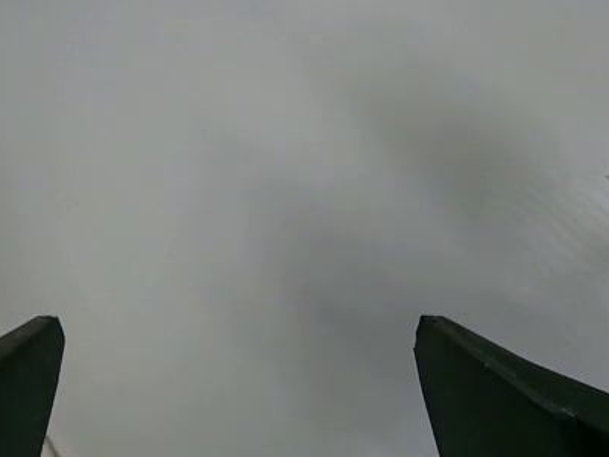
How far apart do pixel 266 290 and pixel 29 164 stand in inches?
8.36

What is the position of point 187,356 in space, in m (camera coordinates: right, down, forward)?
(-0.068, 0.074, 0.342)

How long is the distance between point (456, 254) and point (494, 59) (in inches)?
3.51

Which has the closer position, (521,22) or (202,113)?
(521,22)

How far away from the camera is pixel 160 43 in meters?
0.365

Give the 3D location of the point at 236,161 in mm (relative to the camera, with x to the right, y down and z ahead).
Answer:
(-39, -37, 335)

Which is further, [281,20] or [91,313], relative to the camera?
[91,313]

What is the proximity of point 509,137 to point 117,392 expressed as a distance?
0.267 meters

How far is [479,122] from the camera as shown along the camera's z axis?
28.0 cm

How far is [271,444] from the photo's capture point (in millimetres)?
316

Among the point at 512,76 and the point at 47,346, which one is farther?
the point at 512,76

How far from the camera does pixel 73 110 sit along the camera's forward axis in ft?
1.294

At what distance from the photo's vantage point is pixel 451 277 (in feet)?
0.923

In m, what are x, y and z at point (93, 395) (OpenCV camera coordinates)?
(-0.136, 0.108, 0.372)

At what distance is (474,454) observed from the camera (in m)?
0.116

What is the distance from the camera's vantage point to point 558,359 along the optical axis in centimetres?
26.0

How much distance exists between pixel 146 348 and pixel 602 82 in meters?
0.273

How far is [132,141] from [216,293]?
114 millimetres

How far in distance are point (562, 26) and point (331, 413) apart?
207 mm

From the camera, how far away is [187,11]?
0.357m

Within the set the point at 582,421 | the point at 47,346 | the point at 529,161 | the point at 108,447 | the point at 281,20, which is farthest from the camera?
the point at 108,447

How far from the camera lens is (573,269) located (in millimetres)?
260

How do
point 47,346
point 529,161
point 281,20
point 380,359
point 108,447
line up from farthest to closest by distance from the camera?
point 108,447, point 281,20, point 380,359, point 529,161, point 47,346
